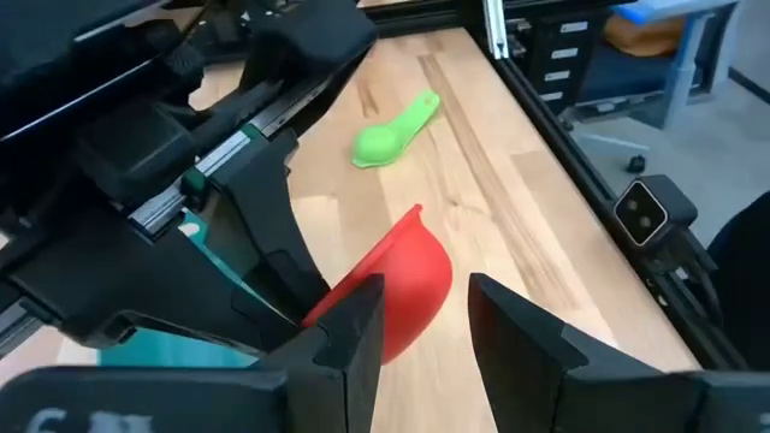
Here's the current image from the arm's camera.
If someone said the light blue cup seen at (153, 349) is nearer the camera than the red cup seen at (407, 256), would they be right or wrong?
Wrong

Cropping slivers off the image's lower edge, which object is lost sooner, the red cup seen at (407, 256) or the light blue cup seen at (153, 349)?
The light blue cup

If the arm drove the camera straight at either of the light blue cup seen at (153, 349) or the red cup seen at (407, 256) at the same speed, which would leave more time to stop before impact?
The light blue cup

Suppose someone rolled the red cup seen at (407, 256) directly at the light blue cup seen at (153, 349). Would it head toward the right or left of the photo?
Left

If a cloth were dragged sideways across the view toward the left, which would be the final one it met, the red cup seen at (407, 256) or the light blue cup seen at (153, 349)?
The light blue cup

